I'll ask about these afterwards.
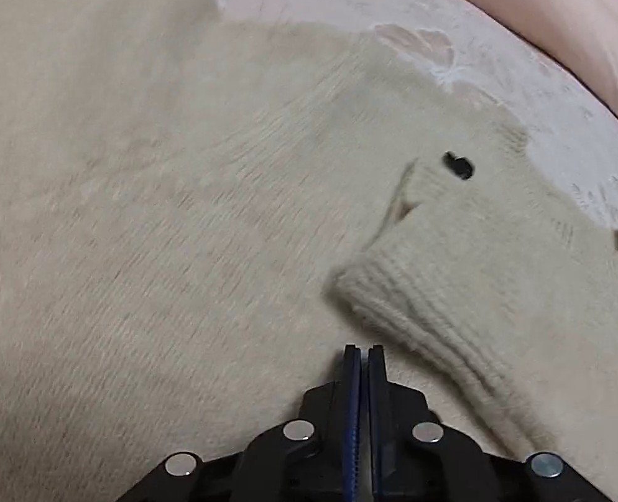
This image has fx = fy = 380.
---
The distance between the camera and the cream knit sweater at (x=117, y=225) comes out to 11.1 centimeters.
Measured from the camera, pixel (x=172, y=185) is 12.6 centimeters away.
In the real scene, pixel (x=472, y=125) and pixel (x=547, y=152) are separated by 12.2 centimeters, point to point.
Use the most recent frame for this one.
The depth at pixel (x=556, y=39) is 49.1 centimeters.
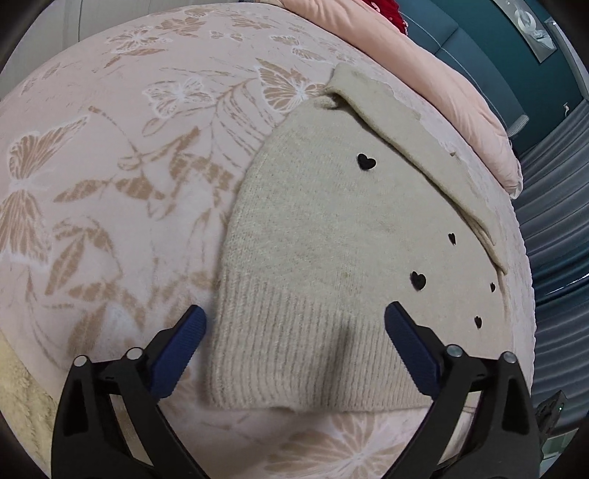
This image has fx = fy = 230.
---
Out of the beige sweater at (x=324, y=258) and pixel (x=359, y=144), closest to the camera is the beige sweater at (x=324, y=258).
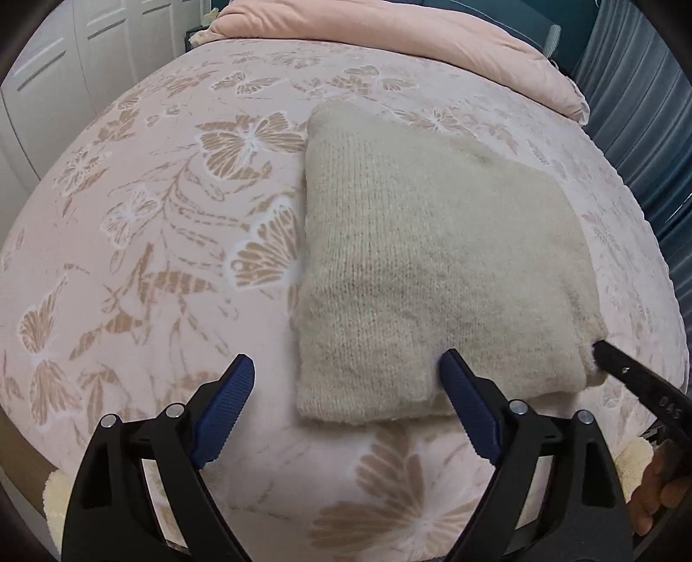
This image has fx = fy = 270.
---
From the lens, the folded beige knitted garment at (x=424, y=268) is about 11.2 centimeters away.
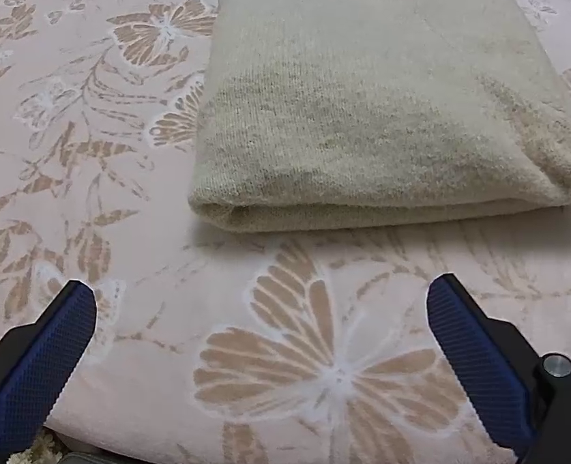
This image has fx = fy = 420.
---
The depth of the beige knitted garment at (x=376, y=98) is 21.3 centimeters.
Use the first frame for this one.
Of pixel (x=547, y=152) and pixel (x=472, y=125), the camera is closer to pixel (x=472, y=125).
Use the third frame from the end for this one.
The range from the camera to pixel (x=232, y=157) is 15.5 centimeters.
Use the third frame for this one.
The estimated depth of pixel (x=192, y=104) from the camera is 28.4 centimeters.
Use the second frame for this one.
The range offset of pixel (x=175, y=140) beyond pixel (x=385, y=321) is 2.8 centimeters.
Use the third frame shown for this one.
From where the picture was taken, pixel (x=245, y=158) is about 23.6 centimeters away.
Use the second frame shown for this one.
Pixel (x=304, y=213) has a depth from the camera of 15.3 centimeters.
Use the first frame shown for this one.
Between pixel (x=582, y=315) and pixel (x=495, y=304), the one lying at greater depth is pixel (x=582, y=315).
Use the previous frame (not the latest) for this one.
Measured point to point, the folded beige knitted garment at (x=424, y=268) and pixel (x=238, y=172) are 20.3 centimeters apart.
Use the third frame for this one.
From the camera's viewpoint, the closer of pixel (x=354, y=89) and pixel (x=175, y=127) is pixel (x=175, y=127).
